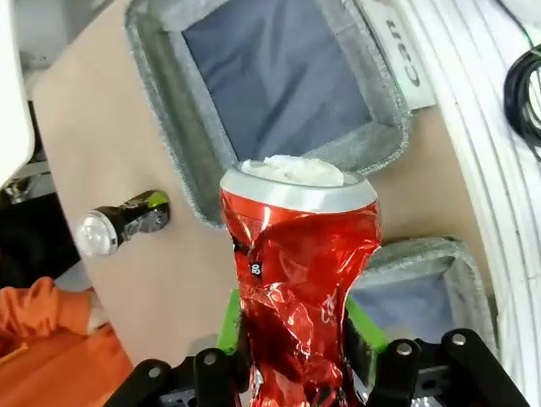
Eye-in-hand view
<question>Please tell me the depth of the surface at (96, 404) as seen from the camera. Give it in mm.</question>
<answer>~531 millimeters</answer>
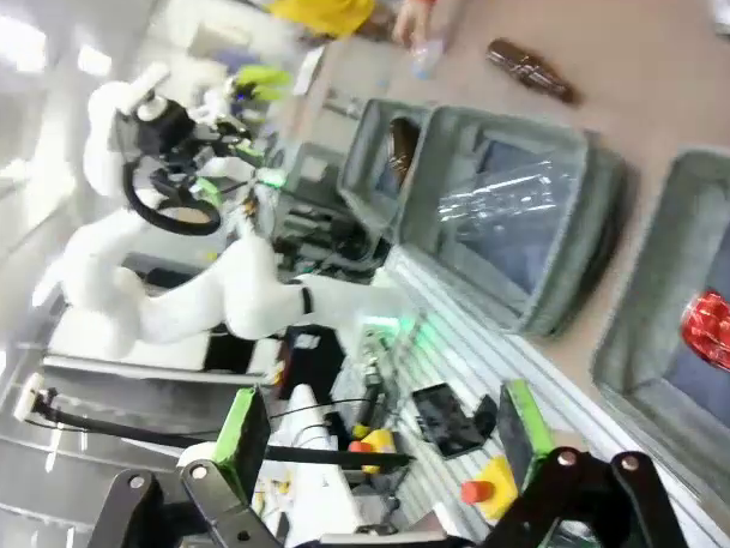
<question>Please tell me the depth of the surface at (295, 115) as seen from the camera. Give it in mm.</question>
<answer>~2438 millimeters</answer>
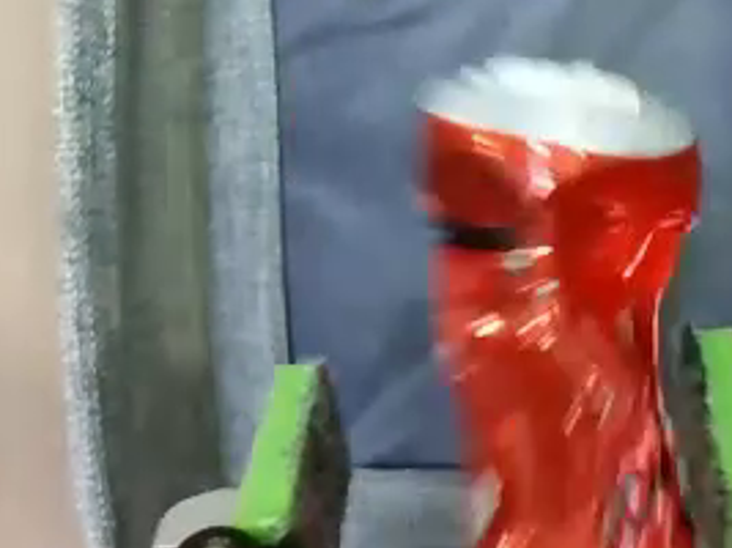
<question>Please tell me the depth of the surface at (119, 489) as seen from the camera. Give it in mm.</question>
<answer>~242 millimeters</answer>
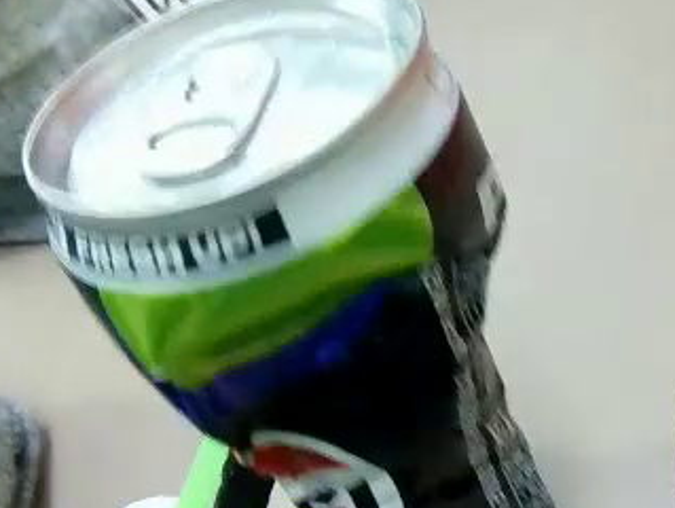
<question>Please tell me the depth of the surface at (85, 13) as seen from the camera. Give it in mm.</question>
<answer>~285 millimeters</answer>
